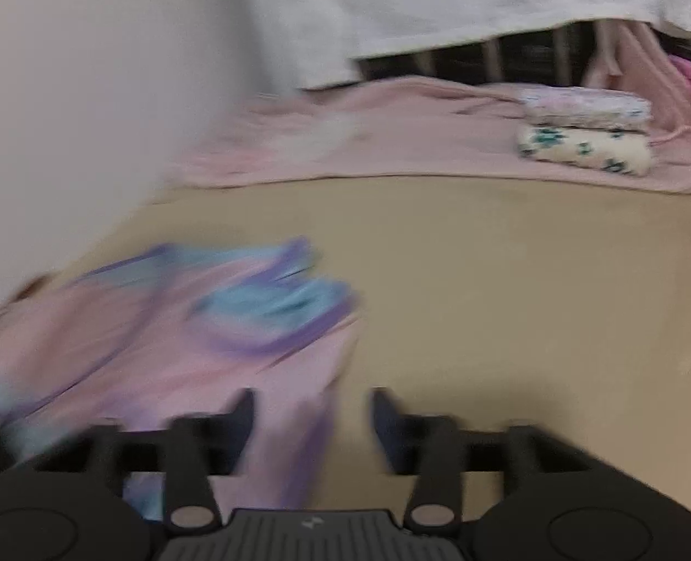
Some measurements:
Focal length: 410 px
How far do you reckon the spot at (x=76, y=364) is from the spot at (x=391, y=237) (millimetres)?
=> Estimated: 301 millimetres.
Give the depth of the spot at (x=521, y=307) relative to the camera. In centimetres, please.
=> Roughly 25.9 centimetres from the viewpoint.
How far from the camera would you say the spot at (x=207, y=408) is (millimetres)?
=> It's roughly 230 millimetres from the lens.
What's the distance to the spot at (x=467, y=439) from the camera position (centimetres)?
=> I'd say 8.4 centimetres.
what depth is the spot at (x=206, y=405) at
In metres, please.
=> Roughly 0.232 metres from the viewpoint.
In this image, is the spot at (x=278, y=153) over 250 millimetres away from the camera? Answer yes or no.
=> yes
